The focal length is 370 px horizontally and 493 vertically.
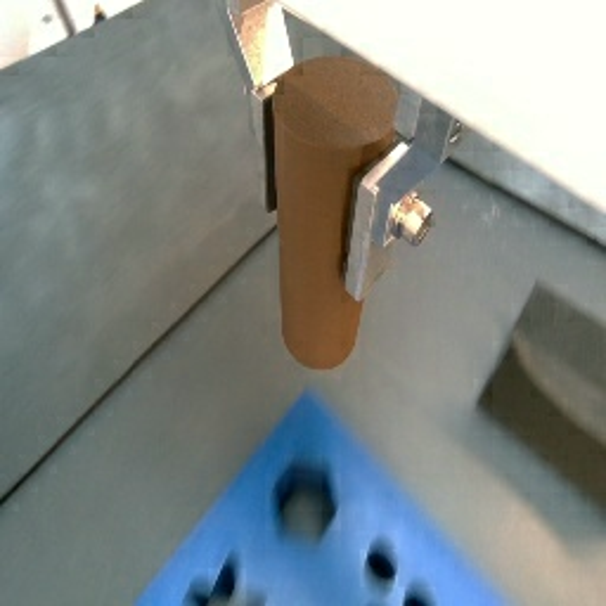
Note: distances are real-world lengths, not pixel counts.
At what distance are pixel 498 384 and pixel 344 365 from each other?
12.8 centimetres

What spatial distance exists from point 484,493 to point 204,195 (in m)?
0.32

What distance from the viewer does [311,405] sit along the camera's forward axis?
272 mm

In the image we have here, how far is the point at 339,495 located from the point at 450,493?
4.19 inches

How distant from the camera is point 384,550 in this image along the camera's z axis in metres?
0.23

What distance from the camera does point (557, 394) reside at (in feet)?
1.05

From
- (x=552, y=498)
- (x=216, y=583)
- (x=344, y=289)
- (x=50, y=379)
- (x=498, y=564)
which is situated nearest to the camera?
(x=344, y=289)

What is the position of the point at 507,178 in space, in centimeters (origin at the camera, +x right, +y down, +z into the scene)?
(25.8, -11.6, 44.7)

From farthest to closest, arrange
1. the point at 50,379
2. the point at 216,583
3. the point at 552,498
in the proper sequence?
1. the point at 50,379
2. the point at 552,498
3. the point at 216,583

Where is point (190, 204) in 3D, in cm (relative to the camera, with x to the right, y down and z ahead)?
(-10.6, -7.6, 37.3)

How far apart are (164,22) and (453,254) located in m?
0.35

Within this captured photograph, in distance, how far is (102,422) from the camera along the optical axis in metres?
0.32

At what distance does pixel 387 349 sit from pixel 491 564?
151 mm

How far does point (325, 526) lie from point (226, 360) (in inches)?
5.64

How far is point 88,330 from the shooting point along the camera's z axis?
0.32m

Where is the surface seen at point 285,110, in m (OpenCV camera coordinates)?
(-0.004, -0.051, 0.128)

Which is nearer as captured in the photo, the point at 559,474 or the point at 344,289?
the point at 344,289

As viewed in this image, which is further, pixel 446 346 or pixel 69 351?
pixel 446 346

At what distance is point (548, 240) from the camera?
419 millimetres

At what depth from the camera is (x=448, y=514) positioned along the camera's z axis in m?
0.28

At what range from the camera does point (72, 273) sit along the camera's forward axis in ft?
1.03

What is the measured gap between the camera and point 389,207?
11.7cm

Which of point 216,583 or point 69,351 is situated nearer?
point 216,583
